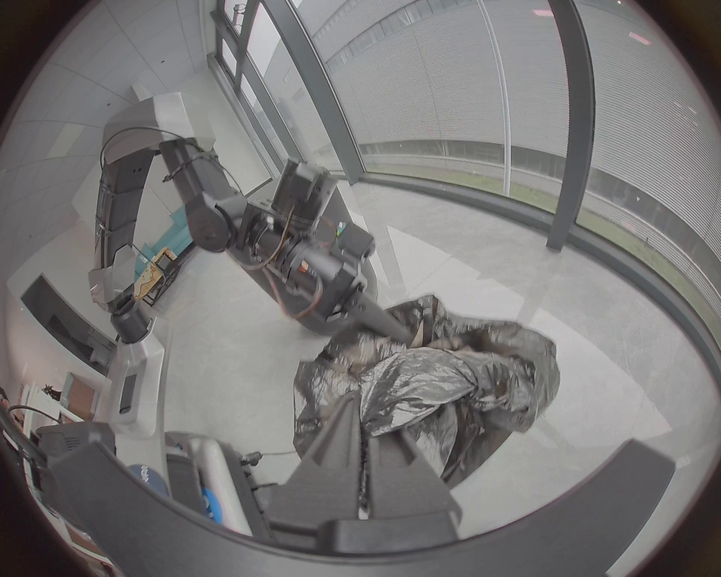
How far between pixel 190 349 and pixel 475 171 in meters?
1.971

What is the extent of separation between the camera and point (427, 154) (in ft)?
2.821

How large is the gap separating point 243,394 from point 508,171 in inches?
55.10

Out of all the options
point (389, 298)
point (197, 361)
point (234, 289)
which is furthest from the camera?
point (234, 289)

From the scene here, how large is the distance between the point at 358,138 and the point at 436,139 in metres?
0.670

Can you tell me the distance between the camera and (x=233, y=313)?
3.506ft

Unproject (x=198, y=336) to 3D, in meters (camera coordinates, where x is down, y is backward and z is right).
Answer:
(0.329, -1.109, -1.133)

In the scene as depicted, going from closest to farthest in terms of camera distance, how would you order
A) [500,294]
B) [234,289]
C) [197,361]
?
1. [500,294]
2. [197,361]
3. [234,289]

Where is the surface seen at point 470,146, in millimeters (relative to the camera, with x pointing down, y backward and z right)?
(-610, -644, 471)

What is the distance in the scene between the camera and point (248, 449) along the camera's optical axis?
506 millimetres

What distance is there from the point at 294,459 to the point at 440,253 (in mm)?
842

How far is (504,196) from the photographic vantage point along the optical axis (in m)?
0.674

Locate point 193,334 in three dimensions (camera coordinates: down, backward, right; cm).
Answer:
(33.2, -115.9, -123.6)

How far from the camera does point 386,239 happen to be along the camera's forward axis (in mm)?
875

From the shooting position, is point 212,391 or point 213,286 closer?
point 212,391

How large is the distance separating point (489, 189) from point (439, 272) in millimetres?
502

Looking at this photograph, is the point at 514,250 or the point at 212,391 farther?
the point at 212,391

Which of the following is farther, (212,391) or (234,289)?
(234,289)

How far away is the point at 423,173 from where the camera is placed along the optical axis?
97.7cm

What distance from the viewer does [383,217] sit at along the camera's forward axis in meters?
1.002

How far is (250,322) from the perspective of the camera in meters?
0.932

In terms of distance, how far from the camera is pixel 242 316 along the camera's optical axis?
1.002 metres

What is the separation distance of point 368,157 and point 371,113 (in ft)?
1.162
